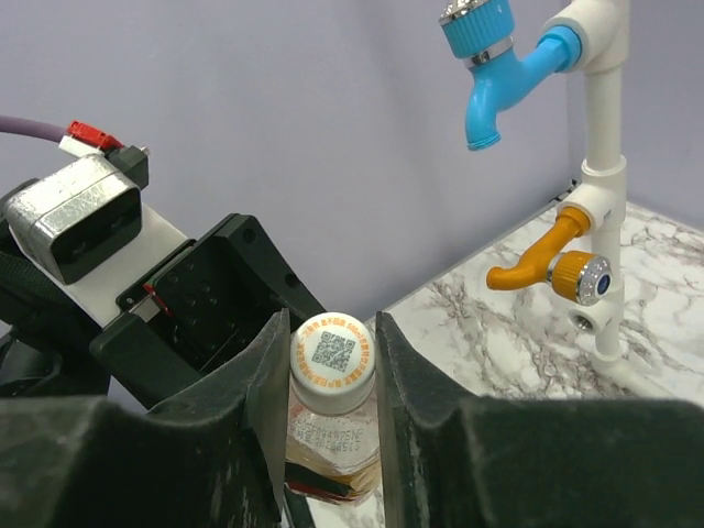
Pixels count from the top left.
Operator: How big is the sideways gap from the hand to the orange tap @ <573, 222>, and which way?
Robot: Right: 19.1 centimeters.
Operator: How big is the sideways gap from the hand to the bottle @ <333, 459>, and which way?
Robot: Left: 0.3 centimeters.
Operator: Along the approach direction, how far must the gripper still advance to reach the orange tap @ <573, 222>?
Robot: Roughly 17.9 centimeters.
Operator: Distance from the end of the fingers to the white cap @ <333, 352>, please.
Robot: Roughly 1.3 centimeters.
